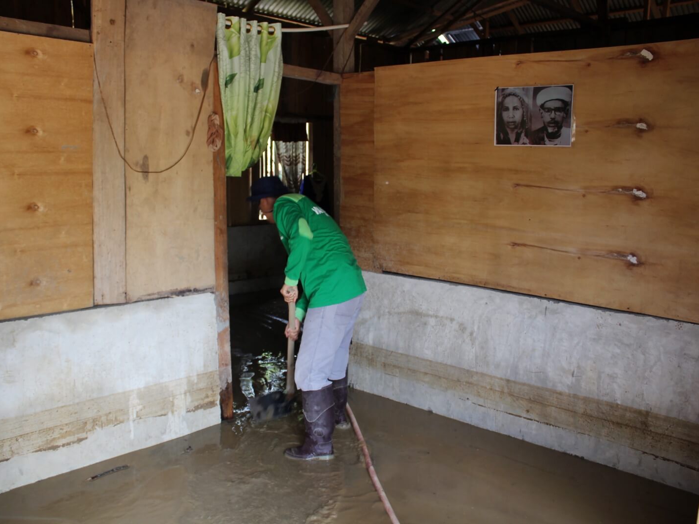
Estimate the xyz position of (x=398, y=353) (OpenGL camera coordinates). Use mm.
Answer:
(392, -731, -4730)

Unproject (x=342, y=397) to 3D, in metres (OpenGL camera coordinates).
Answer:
(-0.05, -0.98, -4.28)

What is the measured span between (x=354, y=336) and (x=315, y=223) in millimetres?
1500

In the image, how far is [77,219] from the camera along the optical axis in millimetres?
3499

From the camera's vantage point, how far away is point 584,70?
3.67 m

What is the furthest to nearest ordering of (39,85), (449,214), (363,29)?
(363,29) > (449,214) > (39,85)

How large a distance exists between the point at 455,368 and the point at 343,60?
266cm

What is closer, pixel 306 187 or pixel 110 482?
pixel 110 482

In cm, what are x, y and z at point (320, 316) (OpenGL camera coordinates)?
(-18, -35, -375)

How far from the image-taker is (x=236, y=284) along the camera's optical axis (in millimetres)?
8643

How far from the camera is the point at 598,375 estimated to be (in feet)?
12.2

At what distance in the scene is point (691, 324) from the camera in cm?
341

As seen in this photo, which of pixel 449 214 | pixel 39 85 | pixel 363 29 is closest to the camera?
pixel 39 85

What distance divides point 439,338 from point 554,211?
1274 mm

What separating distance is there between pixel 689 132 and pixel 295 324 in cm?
262

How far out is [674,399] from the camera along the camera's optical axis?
3.45 m

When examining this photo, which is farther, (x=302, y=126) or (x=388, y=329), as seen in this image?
(x=302, y=126)

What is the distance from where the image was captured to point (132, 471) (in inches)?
141

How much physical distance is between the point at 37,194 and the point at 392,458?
2.66 metres

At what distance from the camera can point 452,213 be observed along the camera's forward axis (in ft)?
14.3

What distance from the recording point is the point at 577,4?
340 inches

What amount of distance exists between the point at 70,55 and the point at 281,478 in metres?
2.76

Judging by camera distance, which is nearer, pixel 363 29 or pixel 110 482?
pixel 110 482
